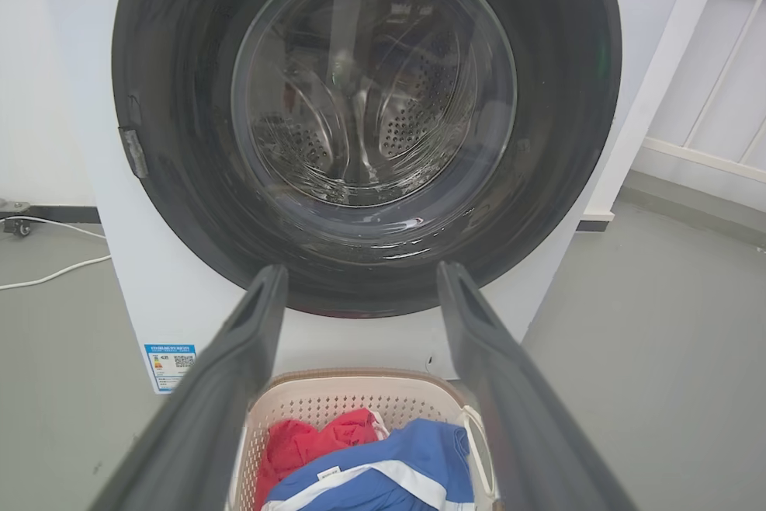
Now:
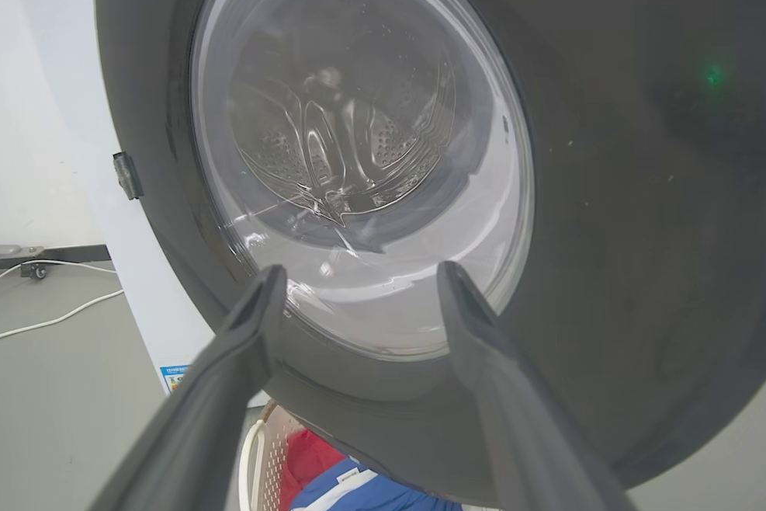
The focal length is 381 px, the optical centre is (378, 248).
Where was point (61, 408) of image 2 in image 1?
[38, 373]
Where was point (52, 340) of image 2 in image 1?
[32, 301]
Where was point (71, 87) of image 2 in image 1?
[78, 47]
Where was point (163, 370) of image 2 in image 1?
[147, 347]
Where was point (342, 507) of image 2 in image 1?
[320, 504]
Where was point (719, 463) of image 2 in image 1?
[687, 487]
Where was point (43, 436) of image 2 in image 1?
[17, 401]
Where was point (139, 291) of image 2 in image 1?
[130, 266]
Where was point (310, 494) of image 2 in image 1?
[288, 487]
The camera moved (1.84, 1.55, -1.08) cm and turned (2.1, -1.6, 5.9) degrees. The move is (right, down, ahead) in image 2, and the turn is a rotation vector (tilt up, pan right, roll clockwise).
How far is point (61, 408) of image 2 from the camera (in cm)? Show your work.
Same point in image 1: (38, 373)
Lens distortion: too large to triangulate
Depth by eye ≈ 66.2 cm
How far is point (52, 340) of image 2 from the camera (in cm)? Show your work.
Same point in image 1: (32, 301)
Lens distortion: too large to triangulate
Depth by eye ≈ 81.1 cm
